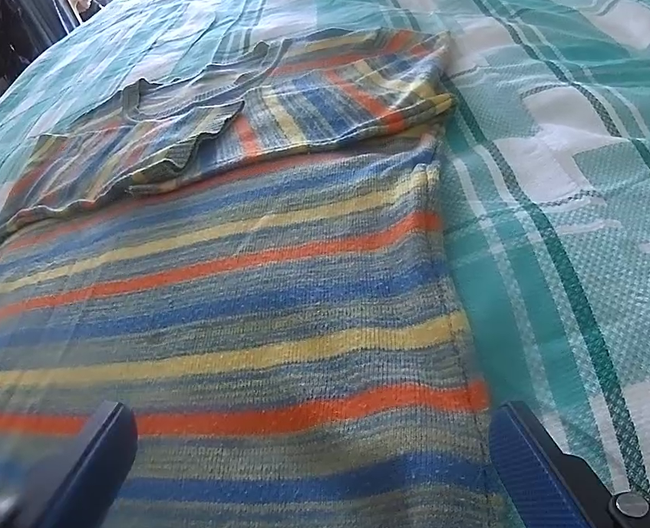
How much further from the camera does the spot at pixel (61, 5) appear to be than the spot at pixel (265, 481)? About 1988 millimeters.
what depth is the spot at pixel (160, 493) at About 140 millimeters.
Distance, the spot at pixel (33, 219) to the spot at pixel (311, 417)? About 312 millimeters.
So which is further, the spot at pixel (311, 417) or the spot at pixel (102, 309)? The spot at pixel (102, 309).
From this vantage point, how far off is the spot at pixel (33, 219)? About 336 millimeters.
